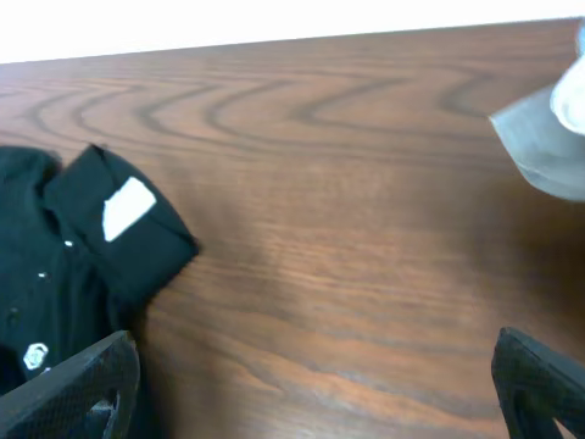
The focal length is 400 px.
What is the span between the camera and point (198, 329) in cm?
32.6

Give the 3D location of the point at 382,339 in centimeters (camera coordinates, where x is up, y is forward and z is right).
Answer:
(-8.4, 27.3, 6.3)

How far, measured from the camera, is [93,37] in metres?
0.531

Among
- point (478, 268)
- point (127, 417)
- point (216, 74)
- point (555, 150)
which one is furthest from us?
point (216, 74)

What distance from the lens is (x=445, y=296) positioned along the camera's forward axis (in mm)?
270

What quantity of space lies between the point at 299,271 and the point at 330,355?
0.070 metres

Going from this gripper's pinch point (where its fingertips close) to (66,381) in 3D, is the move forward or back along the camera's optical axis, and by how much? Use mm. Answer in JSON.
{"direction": "back", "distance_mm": 23}

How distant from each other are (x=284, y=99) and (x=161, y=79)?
7.04 inches

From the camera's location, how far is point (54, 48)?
22.62 inches

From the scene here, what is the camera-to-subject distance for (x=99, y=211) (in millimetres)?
403

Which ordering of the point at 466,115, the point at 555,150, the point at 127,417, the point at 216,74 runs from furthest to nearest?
the point at 216,74, the point at 466,115, the point at 555,150, the point at 127,417

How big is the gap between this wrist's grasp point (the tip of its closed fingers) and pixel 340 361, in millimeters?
195

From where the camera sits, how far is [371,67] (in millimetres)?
382

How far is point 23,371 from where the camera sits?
0.362m

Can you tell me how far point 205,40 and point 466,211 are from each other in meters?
0.368

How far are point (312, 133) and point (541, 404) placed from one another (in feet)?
1.051

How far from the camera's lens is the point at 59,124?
52.0cm

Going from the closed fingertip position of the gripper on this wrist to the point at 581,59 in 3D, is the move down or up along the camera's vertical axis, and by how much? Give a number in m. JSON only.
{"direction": "up", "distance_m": 0.124}

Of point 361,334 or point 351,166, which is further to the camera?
point 351,166

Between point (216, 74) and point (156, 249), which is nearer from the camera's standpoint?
point (156, 249)

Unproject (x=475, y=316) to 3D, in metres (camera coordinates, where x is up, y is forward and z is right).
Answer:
(-0.065, 0.258, 0.123)

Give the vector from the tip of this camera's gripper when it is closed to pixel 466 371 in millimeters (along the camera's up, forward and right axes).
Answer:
(-63, 152, 107)

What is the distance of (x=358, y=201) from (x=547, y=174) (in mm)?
138

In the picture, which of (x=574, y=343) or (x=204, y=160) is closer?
(x=574, y=343)

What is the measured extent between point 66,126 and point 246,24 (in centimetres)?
26.6

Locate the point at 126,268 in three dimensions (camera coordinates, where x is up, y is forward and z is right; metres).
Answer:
(-0.044, 0.362, -0.149)

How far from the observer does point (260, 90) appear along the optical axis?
0.420 metres
